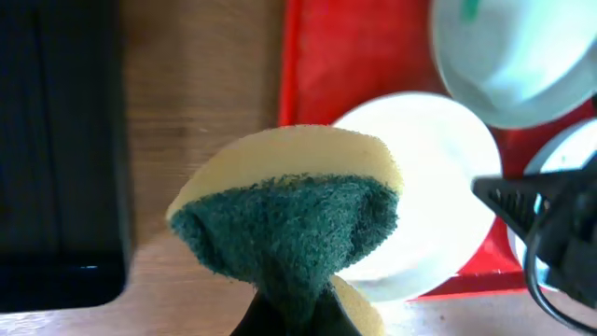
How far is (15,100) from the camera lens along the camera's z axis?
0.197 metres

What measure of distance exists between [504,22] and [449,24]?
2.23 inches

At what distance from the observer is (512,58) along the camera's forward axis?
0.846ft

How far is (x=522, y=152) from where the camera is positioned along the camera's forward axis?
0.287m

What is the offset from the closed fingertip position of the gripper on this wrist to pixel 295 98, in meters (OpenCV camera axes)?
(-0.002, -0.088, 0.138)

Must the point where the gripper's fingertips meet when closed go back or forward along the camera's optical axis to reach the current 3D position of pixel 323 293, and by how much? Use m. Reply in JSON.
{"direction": "back", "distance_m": 0.023}

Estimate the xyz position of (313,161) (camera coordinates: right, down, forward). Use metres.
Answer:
(0.003, -0.002, 0.069)

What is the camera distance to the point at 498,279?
0.317 metres

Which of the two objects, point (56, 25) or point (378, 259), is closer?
point (56, 25)

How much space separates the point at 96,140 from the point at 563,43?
0.388 meters

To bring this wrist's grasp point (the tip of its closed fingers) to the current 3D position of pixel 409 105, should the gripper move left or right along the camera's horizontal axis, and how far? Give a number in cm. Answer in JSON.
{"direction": "right", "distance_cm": 8.8}

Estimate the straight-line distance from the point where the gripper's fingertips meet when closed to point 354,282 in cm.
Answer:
20.8

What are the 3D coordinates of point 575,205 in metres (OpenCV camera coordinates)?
(0.173, 0.023, 0.187)

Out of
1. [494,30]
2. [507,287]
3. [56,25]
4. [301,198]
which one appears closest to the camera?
[301,198]

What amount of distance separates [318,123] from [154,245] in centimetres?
16.3

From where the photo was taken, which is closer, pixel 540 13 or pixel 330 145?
pixel 330 145

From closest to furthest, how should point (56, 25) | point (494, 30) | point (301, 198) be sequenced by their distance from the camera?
1. point (301, 198)
2. point (56, 25)
3. point (494, 30)

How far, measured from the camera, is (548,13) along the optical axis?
0.250m

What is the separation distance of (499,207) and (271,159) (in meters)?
0.252

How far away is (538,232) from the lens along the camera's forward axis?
8.07 inches

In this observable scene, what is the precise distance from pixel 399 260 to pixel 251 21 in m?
0.245

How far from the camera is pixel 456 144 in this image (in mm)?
263

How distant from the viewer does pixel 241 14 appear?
0.692ft

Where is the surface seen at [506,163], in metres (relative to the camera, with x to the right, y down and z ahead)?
(0.198, -0.005, 0.287)

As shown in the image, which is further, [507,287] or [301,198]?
[507,287]

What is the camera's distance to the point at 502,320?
0.345 meters

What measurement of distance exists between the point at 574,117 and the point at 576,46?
65 millimetres
